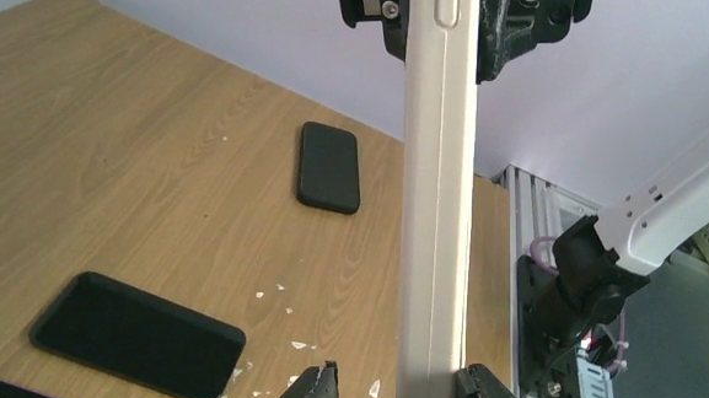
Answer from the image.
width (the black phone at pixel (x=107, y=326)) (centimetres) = 7.1
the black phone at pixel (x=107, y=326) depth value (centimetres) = 37.2
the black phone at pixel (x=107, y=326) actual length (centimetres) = 14.7
